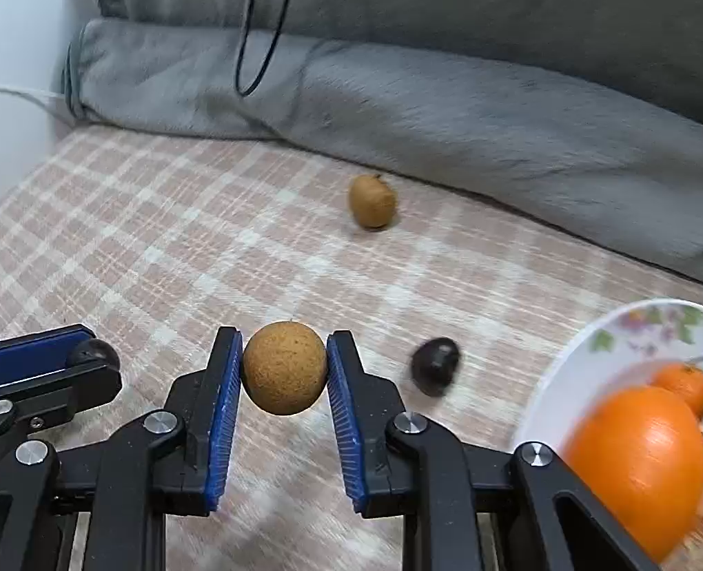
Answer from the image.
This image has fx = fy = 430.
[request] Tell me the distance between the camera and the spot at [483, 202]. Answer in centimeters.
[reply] 25.5
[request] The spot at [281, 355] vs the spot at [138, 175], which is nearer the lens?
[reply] spot at [281, 355]
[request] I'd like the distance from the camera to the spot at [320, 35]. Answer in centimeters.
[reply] 27.0
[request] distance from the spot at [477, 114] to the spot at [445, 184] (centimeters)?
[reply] 5.1
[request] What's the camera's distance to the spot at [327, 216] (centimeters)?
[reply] 25.5
